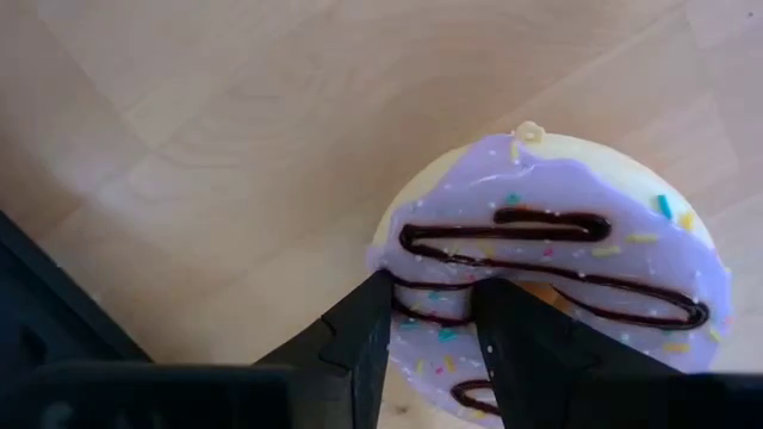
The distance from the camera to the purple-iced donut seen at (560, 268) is 8.9 centimeters.
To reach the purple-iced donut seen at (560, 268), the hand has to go right.
